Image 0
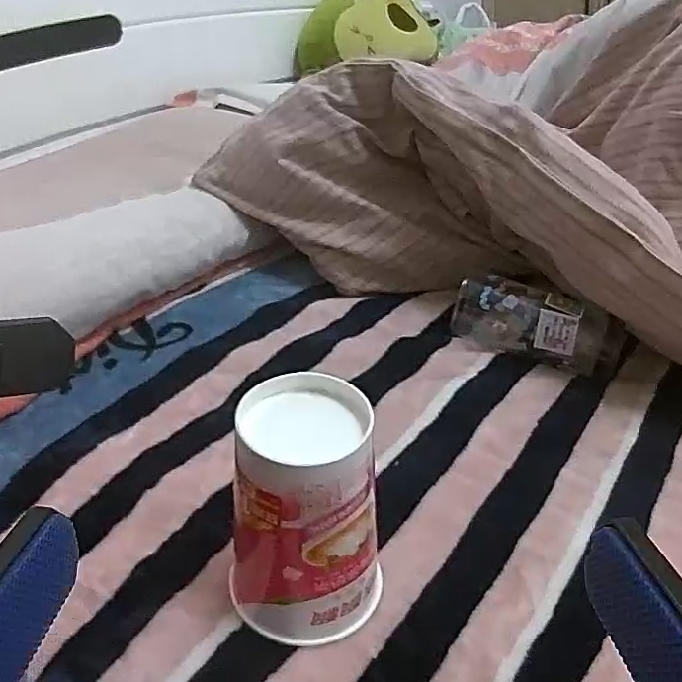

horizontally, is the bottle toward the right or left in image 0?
right
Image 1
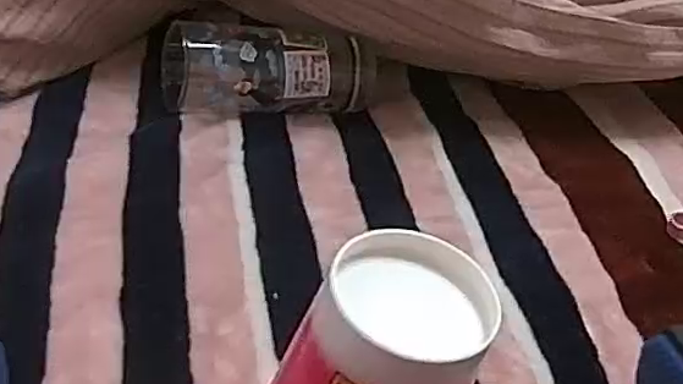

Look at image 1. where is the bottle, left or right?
left
